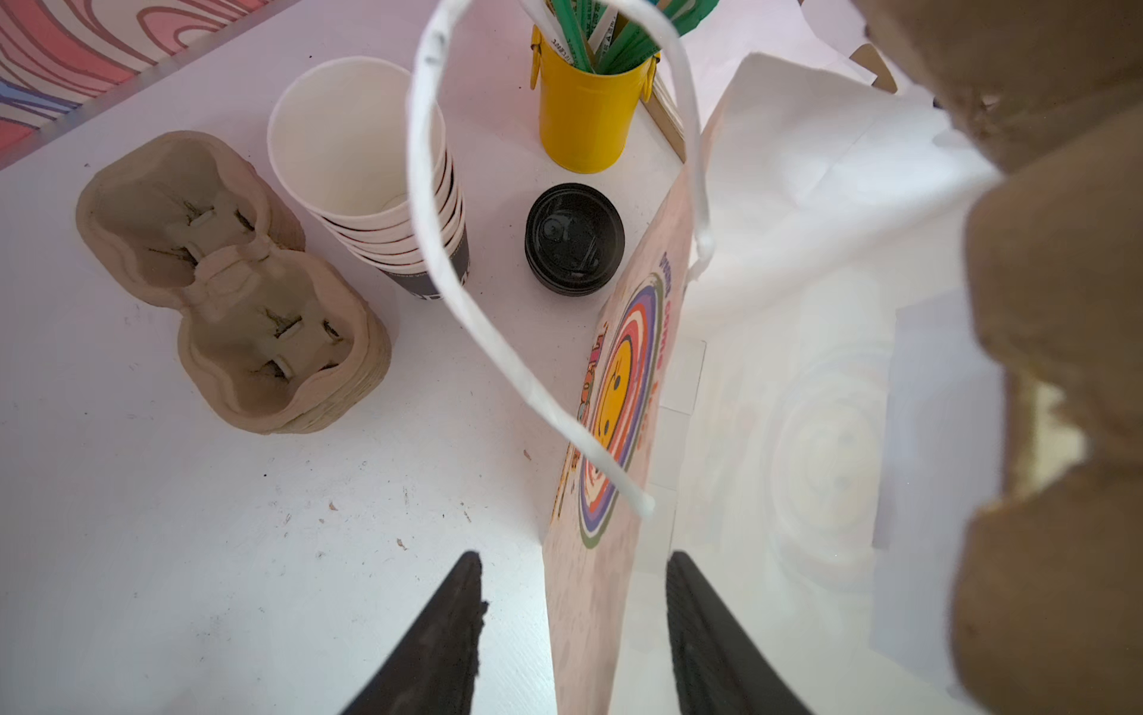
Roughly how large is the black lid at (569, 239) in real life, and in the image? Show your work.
Physical span: about 8.9 cm
Edge pixels: (525, 239), (624, 239)
Span in pixels = 624 - 525 = 99 px
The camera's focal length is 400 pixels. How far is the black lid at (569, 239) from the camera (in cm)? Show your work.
Depth = focal length * physical span / span in pixels = 400 * 8.9 / 99 = 36.0 cm
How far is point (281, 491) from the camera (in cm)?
32.9
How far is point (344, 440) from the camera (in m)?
0.342
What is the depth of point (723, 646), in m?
0.067
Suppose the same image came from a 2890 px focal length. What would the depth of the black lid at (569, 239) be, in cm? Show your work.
Depth = focal length * physical span / span in pixels = 2890 * 8.9 / 99 = 259.8 cm
